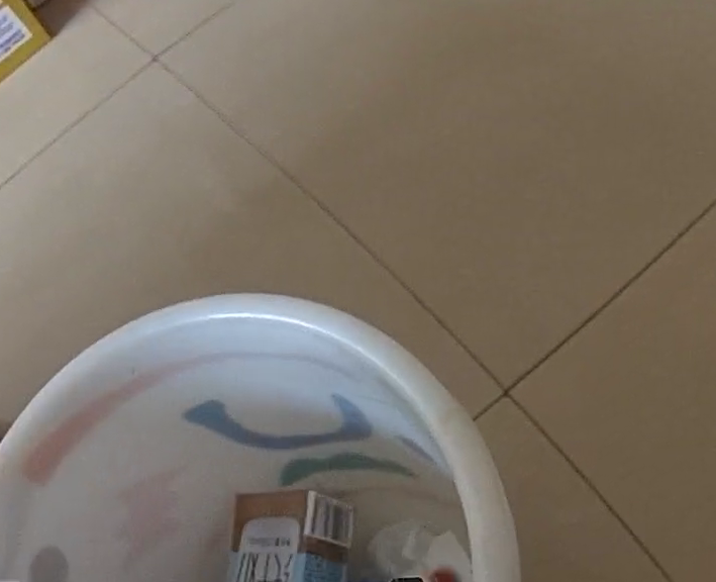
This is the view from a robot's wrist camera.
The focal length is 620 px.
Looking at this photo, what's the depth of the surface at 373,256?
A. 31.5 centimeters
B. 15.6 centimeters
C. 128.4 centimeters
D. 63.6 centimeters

D

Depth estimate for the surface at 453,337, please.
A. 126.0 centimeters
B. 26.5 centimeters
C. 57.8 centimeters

C

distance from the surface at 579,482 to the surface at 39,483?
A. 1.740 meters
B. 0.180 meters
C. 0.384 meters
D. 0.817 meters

C

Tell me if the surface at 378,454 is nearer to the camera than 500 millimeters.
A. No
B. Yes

B

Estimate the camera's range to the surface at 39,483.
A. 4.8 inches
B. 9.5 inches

B

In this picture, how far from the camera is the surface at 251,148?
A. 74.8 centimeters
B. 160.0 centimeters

A

